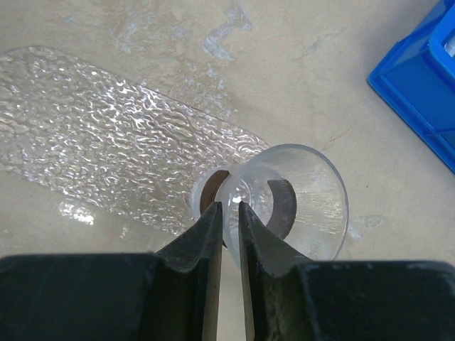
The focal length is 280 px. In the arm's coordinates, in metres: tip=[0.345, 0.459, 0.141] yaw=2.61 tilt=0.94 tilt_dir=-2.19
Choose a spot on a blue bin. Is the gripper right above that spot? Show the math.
Blue bin: at (414, 77)
Where the gripper would land: (216, 200)
Gap right in the picture ≈ 0.168 m
Gap up in the picture ≈ 0.107 m
Picture right, in the arm's axes = (cos(yaw), sin(yaw)) = (cos(2.61), sin(2.61)) = (-0.862, 0.507)
Picture up, in the arm's axes = (-sin(yaw), cos(yaw)) = (-0.507, -0.862)
Move = gap right × picture right + gap up × picture up = 0.168 × (-0.862, 0.507) + 0.107 × (-0.507, -0.862) = (-0.199, -0.007) m
New position = tip + move = (0.345, 0.459) + (-0.199, -0.007) = (0.146, 0.452) m
Length of the move = √((-0.199)² + (-0.007)²) = 0.199 m
Lined up (within 0.02 m)? 0.199 ≥ 0.02, so no
